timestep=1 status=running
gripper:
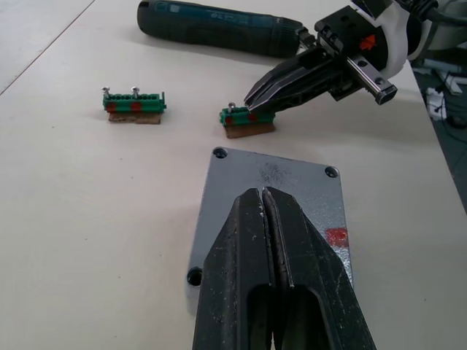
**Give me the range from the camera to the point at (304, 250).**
6.3cm.

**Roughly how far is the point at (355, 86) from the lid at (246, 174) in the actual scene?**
13.6cm.

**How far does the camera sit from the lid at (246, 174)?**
15.4cm.

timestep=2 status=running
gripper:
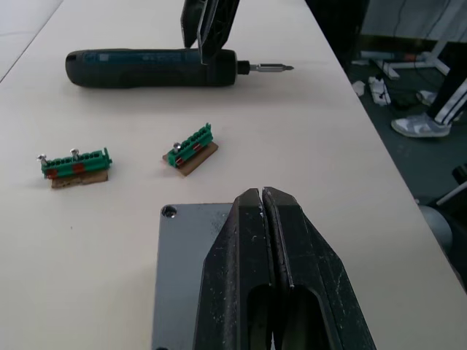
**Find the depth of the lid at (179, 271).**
13.4cm.

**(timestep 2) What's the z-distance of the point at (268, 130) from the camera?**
28.3cm.

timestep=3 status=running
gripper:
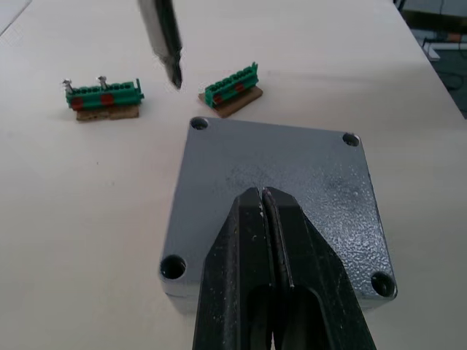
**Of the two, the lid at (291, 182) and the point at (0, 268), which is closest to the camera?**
The lid at (291, 182).

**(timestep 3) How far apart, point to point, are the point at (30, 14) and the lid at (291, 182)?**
31.4cm.

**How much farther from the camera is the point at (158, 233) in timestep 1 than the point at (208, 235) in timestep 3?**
8.3cm.

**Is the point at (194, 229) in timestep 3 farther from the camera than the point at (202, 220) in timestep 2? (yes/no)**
No.

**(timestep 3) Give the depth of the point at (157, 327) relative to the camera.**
12.6cm.

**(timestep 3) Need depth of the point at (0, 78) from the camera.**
21.7cm.

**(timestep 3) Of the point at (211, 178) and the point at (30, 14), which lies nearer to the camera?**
The point at (211, 178).

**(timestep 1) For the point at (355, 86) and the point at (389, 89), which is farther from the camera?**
The point at (355, 86).

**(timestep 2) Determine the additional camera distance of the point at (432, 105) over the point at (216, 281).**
121.8cm.

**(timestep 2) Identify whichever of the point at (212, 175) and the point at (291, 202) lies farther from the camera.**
The point at (212, 175).

